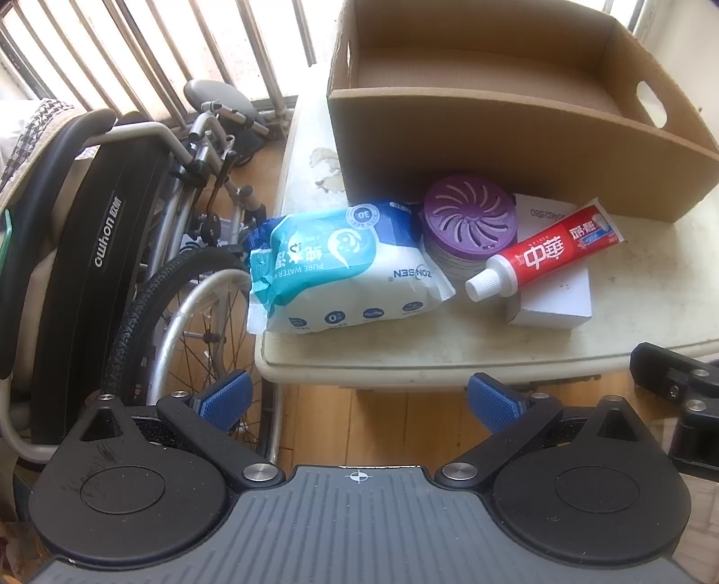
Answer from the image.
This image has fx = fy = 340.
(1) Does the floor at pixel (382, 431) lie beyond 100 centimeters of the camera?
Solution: no
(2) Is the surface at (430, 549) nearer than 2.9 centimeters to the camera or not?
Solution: no
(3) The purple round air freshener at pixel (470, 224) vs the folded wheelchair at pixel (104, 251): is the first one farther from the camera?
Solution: no
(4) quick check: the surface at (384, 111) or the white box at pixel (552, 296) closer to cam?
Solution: the surface at (384, 111)
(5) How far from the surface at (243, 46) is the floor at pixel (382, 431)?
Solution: 98.6 centimeters
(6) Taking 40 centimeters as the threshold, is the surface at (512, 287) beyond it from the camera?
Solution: no
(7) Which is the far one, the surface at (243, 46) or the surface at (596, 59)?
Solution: the surface at (243, 46)
